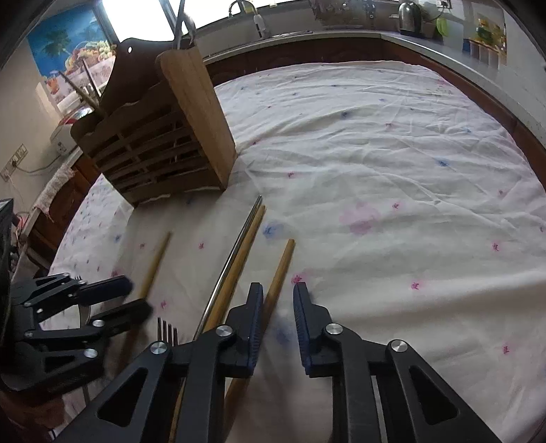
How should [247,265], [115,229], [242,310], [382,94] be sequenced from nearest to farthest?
[242,310] < [247,265] < [115,229] < [382,94]

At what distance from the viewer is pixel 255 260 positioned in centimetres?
14.7

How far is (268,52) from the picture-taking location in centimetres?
88.3

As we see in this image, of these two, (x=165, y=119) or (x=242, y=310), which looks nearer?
(x=242, y=310)

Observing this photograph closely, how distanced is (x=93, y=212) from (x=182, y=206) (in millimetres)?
232

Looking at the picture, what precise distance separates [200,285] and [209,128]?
0.435 feet

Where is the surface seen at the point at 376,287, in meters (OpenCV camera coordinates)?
(0.061, 0.039, 0.114)

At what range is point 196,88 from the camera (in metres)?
0.148

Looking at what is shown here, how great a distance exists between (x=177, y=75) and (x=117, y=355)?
0.755 ft

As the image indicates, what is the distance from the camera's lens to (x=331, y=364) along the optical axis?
6.0 centimetres

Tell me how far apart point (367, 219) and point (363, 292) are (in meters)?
0.053

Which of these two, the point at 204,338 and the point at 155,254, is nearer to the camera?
the point at 204,338

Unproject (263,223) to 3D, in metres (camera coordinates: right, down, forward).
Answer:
(-0.007, 0.002, 0.164)

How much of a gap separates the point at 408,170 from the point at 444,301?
11.5 cm

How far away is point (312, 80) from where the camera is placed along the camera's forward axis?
13.33 inches

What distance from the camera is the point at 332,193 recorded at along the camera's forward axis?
166 mm

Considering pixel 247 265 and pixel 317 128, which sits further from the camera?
pixel 317 128

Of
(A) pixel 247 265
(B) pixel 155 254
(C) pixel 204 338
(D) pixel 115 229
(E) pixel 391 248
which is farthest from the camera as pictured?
(D) pixel 115 229

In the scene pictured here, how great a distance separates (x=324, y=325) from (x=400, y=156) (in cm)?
17.1

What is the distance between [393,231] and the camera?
132 mm

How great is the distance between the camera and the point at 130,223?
21.7 centimetres

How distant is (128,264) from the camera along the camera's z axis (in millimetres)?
178

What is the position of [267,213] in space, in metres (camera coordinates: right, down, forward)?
(-0.004, -0.006, 0.170)
